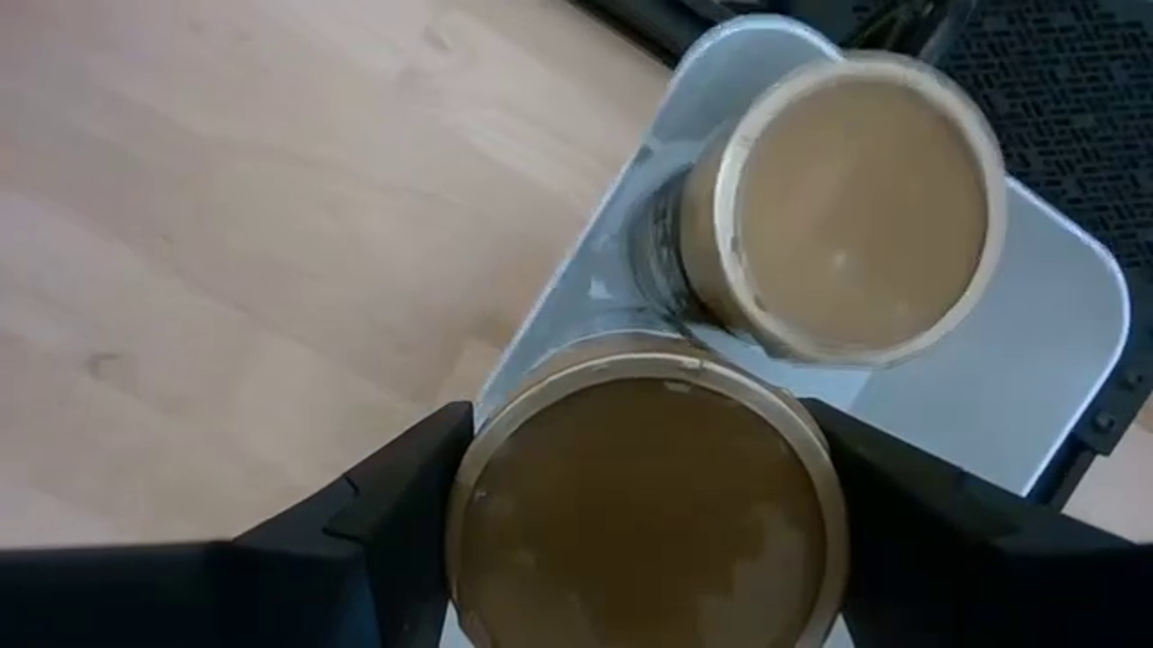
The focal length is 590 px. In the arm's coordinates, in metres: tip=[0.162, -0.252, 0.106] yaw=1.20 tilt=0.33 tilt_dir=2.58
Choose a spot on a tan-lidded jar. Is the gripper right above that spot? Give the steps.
Tan-lidded jar: at (644, 495)
Where the gripper would land: (636, 426)
Error right in the picture ≈ -0.004 m
Error up in the picture ≈ -0.003 m
Picture right, in the arm's axes = (cos(yaw), sin(yaw)) = (cos(1.20), sin(1.20)) = (0.362, 0.932)
Picture up, in the arm's axes = (-sin(yaw), cos(yaw)) = (-0.932, 0.362)
Move = error right × picture right + error up × picture up = -0.004 × (0.362, 0.932) + (-0.003) × (-0.932, 0.362) = (0.001, -0.005) m
Goal = tip + move = (0.162, -0.252) + (0.001, -0.005) = (0.163, -0.257) m
Distance to move = √(0.001² + (-0.005)²) = 0.005 m
Lined up (within 0.02 m)? 0.005 < 0.02, so yes
